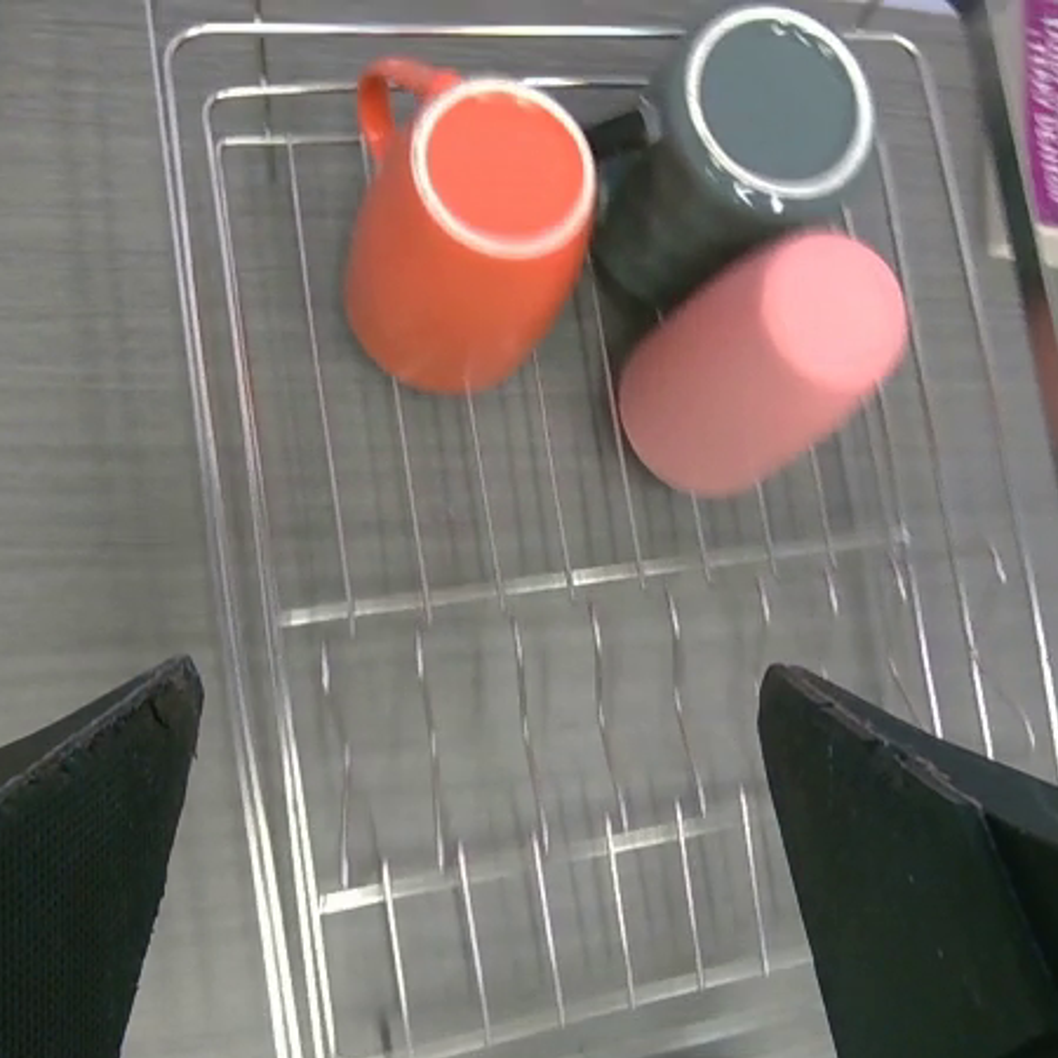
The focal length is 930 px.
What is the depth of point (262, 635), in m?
0.373
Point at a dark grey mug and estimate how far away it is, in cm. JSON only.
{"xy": [746, 142], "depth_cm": 31.5}
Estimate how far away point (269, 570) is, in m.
0.374
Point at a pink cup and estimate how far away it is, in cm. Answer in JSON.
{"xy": [760, 365], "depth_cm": 29.8}
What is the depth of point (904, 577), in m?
0.440
